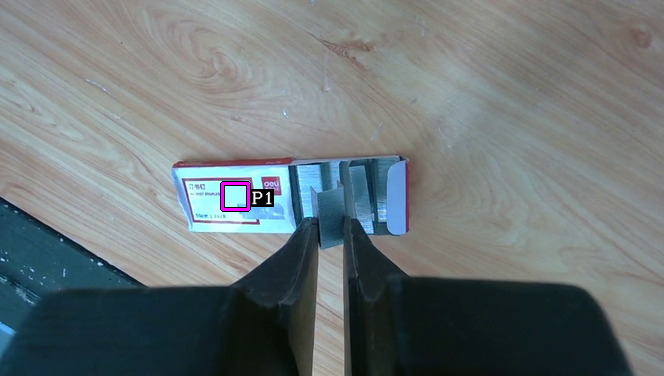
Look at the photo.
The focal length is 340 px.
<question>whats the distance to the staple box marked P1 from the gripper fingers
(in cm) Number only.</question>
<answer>5.8</answer>
